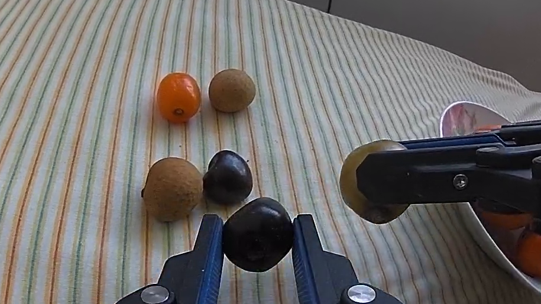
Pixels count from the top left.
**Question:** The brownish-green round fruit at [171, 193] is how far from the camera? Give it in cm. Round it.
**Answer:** ~14 cm

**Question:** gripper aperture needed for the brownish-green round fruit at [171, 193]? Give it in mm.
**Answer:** ~23 mm

